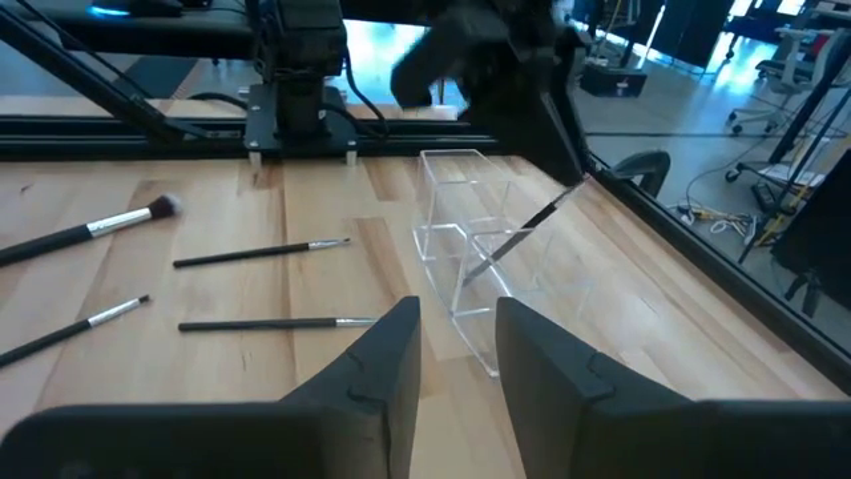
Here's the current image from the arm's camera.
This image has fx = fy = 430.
Q: Would an arrow drawn from the gripper pointing away from the brush handle at pixel column 75, row 234 aim to the left or right?
A: right
Q: Would taping a card over the right half of the image leave the makeup brush at pixel column 164, row 206 mostly uncovered?
A: yes
